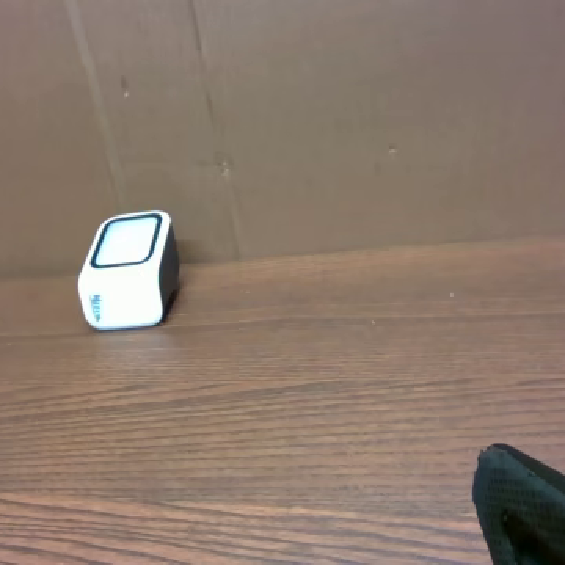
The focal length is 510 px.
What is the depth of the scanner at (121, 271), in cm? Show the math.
Real size ≈ 11.1 cm
Endpoints: (79, 278), (179, 264)
Apparent size = √((179 − 79)² + (278 − 264)²) = 101 px
Depth = focal length × real size / apparent size = 510 × 11.1 / 101 = 56.0 cm
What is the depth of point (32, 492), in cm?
35.1
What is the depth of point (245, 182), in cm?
61.7
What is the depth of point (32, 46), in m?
0.600
